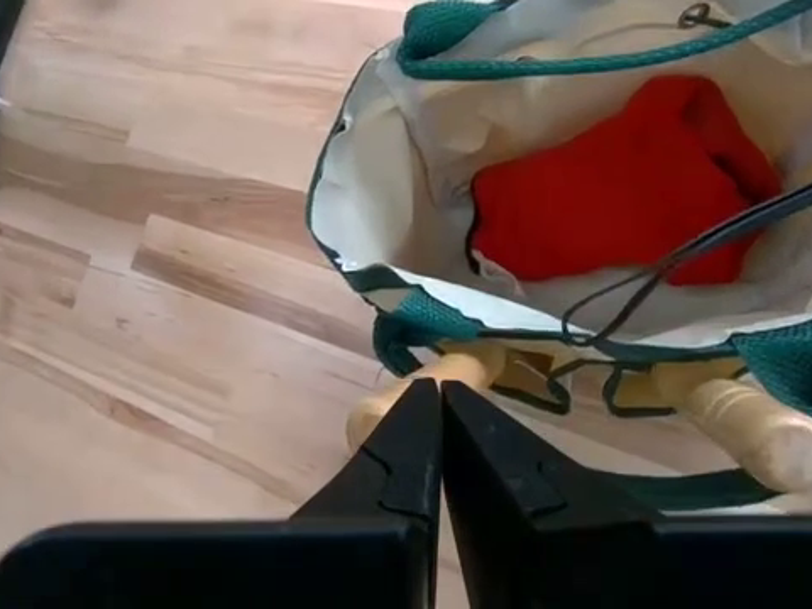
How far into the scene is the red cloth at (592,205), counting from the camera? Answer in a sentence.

The camera is separated from the red cloth at (592,205) by 269 millimeters.

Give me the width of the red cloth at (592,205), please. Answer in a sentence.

The real width of the red cloth at (592,205) is roughly 70 millimeters.

